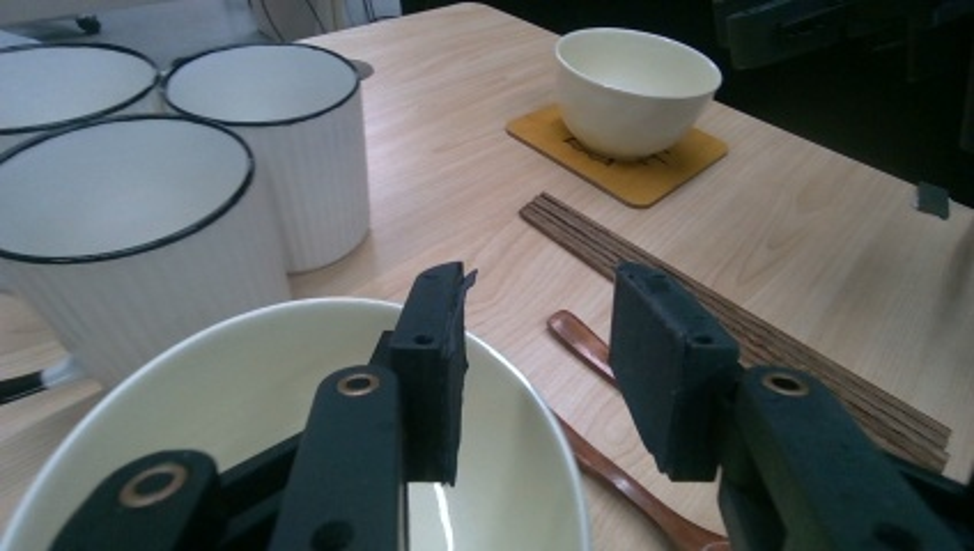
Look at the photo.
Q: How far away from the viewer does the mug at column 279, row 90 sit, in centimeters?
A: 27.2
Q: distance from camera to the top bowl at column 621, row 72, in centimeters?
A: 41.5
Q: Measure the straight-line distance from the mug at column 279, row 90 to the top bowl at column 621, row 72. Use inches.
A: 10.9
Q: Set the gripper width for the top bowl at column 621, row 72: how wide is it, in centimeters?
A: 10.6
